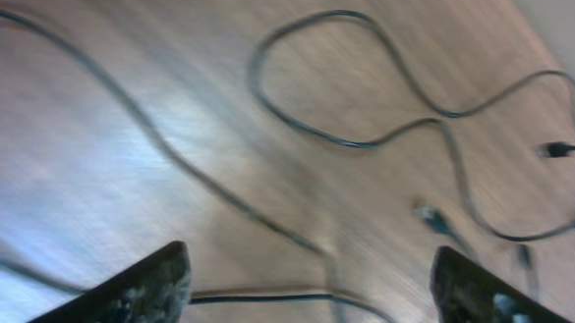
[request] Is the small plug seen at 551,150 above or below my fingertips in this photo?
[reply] above
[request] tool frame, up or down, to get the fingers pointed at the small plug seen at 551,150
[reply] down
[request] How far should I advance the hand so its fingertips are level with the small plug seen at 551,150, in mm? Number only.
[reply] 212
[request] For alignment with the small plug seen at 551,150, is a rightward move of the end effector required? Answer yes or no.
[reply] yes
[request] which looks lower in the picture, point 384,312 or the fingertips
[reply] point 384,312
